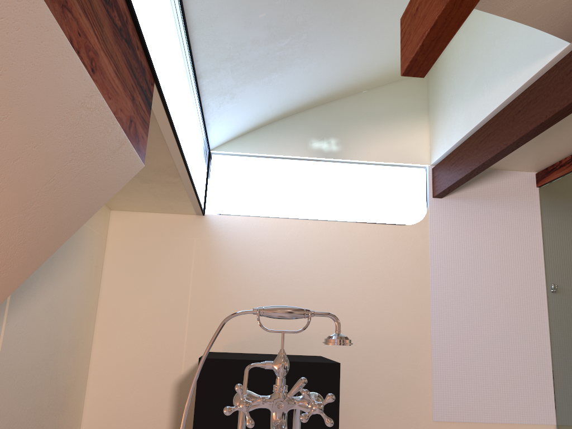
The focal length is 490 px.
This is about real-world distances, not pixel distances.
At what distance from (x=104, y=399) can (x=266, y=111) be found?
9.00 feet

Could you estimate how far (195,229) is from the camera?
4308 millimetres

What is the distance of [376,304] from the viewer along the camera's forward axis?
169 inches

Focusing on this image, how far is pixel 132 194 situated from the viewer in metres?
3.74

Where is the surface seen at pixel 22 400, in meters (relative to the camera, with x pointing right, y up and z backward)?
(-1.50, -0.94, -2.82)

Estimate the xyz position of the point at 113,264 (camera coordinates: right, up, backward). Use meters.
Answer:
(-1.46, -0.26, -4.19)

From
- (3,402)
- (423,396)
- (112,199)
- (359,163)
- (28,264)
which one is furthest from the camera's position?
(359,163)

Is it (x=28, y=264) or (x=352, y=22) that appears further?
(x=352, y=22)

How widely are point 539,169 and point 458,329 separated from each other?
1.71m

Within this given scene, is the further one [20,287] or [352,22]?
[352,22]

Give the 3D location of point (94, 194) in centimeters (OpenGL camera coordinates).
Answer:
(-66, 14, -171)

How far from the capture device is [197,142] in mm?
3885

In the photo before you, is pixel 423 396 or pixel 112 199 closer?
pixel 112 199

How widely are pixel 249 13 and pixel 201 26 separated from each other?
12.2 inches

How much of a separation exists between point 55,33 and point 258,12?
6.85 ft

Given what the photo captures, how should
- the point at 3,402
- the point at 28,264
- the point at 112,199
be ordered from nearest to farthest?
the point at 28,264 < the point at 3,402 < the point at 112,199

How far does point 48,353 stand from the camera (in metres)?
3.14

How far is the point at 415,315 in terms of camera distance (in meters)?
4.31

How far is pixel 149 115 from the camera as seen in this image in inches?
76.6

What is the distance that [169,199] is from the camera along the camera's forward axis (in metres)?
3.83

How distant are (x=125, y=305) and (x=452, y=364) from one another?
2.82 meters

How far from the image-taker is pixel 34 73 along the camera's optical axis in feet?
3.49

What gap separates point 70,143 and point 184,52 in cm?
171
